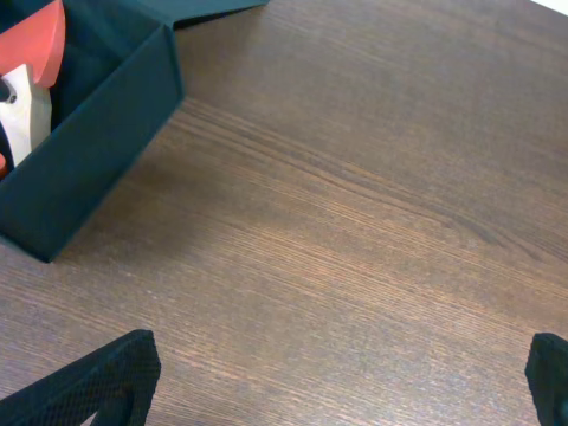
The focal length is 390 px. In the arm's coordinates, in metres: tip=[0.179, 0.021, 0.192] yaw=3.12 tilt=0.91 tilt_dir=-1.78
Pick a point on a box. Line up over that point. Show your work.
Box: pixel (117, 94)
Where the gripper would land: (278, 385)
Offset right in the picture ≈ -0.132 m
Offset up in the picture ≈ 0.181 m
Picture right, in the arm's axes = (cos(yaw), sin(yaw)) = (cos(3.12), sin(3.12)) = (-1.000, 0.022)
Picture up, in the arm's axes = (-sin(yaw), cos(yaw)) = (-0.022, -1.000)
Move = offset right × picture right + offset up × picture up = -0.132 × (-1.000, 0.022) + 0.181 × (-0.022, -1.000) = (0.128, -0.184) m
New position = tip + move = (0.179, 0.021) + (0.128, -0.184) = (0.307, -0.163) m
Distance to move = √(0.128² + (-0.184)²) = 0.224 m
Lined up already (within 0.02 m)? 0.224 ≥ 0.02, so no
